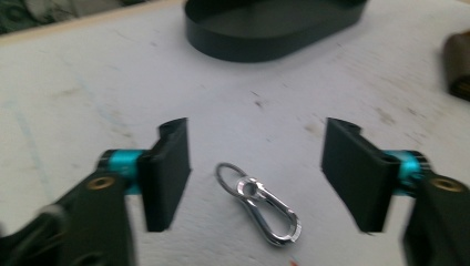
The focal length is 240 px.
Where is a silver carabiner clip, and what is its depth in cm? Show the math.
Position in the image: (259, 195)
Edge pixels: (218, 164), (295, 241)
Size in pixels = √((295 - 218)² + (241 - 164)²) = 109 px
Actual size ≈ 7.2 cm
Distance = focal length · actual size / size in pixels = 240 · 7.2 / 109 = 15.9 cm
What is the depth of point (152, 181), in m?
0.076
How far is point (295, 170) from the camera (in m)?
0.176
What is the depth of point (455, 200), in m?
0.061
